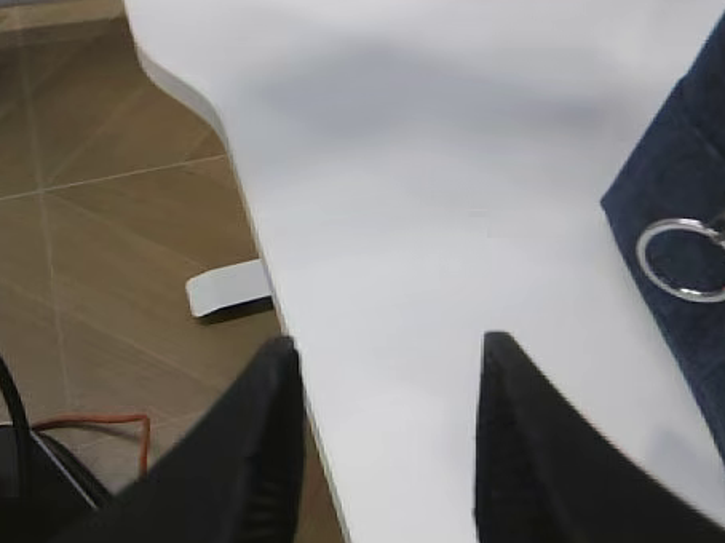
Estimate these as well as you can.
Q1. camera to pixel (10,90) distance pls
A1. Measured from the camera, pixel (10,90) is 1.329m away.

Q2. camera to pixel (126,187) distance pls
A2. Measured from the camera, pixel (126,187) is 1.234m away.

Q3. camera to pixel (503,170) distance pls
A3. Measured from the camera, pixel (503,170) is 0.320m away.

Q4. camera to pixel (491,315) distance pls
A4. Measured from the camera, pixel (491,315) is 0.282m away.

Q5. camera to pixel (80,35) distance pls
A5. Measured from the camera, pixel (80,35) is 1.414m away.

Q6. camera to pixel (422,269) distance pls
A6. Measured from the camera, pixel (422,269) is 0.291m away.

